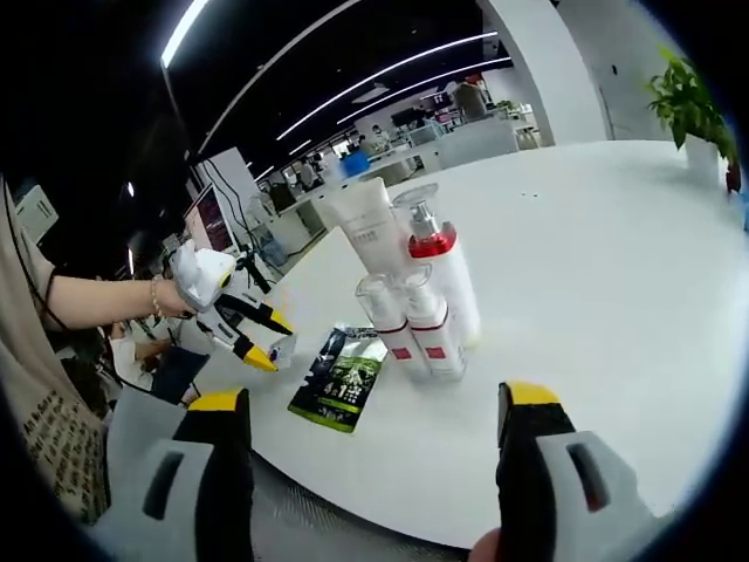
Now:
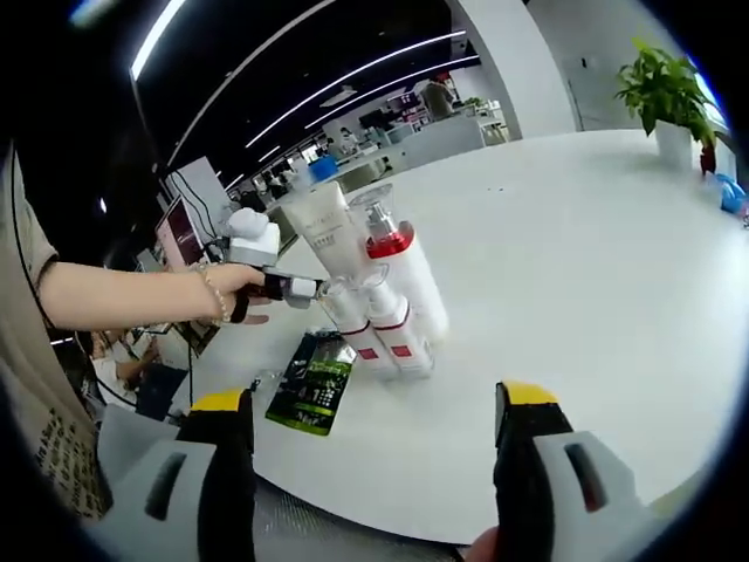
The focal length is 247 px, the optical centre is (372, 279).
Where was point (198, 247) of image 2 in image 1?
[227, 235]
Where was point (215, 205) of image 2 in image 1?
[246, 195]
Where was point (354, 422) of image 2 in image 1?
[380, 420]
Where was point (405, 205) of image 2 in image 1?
[443, 206]
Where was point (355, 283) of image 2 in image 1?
[396, 282]
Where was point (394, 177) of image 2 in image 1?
[429, 177]
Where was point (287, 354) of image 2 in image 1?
[314, 347]
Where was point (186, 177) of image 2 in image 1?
[218, 166]
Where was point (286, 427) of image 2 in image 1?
[308, 422]
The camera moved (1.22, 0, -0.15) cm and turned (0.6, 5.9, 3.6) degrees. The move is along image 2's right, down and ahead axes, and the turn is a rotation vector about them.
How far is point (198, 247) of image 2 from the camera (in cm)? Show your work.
In image 1: (227, 235)
Lens distortion: too large to triangulate
Depth by eye ≈ 56.9 cm
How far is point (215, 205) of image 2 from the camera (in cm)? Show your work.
In image 1: (246, 195)
Lens distortion: too large to triangulate
Depth by eye ≈ 326.8 cm
